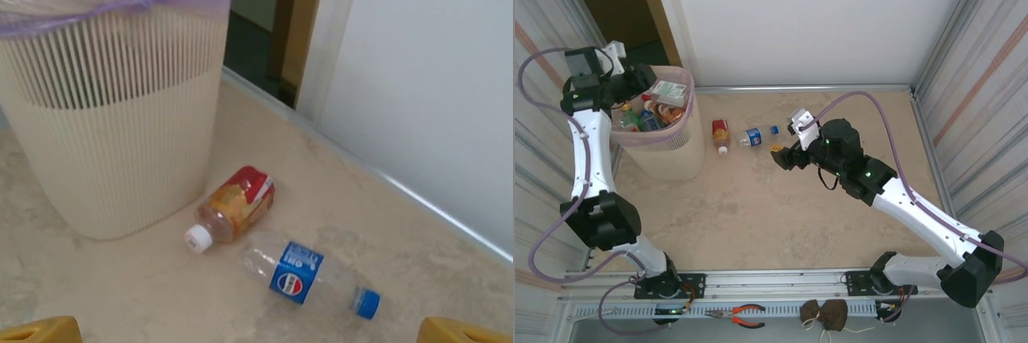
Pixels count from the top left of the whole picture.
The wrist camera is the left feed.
In this wrist-cam shot, is the bin @ (x=113, y=120) on the left or the right side of the fingers? left
Would the hand remain short of the bin @ (x=113, y=120) following a 5.1 inches forward move along its axis? True or false? True
